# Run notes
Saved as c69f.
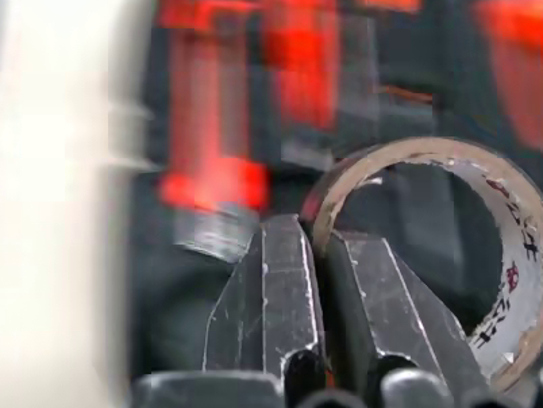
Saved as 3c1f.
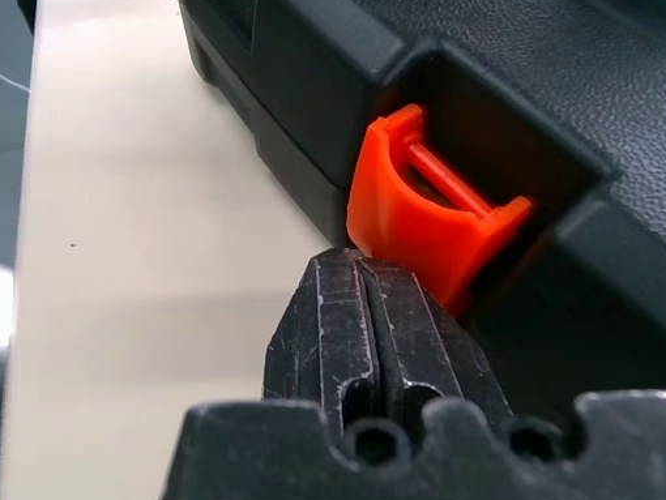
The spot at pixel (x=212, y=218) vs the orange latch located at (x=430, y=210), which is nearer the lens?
The orange latch located at (x=430, y=210).
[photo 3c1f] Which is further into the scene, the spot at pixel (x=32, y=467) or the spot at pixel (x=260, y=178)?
The spot at pixel (x=260, y=178).
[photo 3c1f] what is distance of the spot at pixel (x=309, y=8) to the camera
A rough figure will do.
Approx. 10 centimetres.
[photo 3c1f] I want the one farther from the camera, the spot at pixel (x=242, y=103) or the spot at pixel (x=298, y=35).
The spot at pixel (x=242, y=103).
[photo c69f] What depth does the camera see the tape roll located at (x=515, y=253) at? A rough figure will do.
Approx. 11 centimetres.
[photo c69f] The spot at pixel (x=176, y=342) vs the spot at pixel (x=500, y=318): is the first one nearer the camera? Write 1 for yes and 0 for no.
0
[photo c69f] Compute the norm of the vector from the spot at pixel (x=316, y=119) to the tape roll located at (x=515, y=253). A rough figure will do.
Approx. 13 centimetres.
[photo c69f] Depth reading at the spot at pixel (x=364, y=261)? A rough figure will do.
Approx. 8 centimetres.
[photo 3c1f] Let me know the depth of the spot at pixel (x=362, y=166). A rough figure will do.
Approx. 9 centimetres.
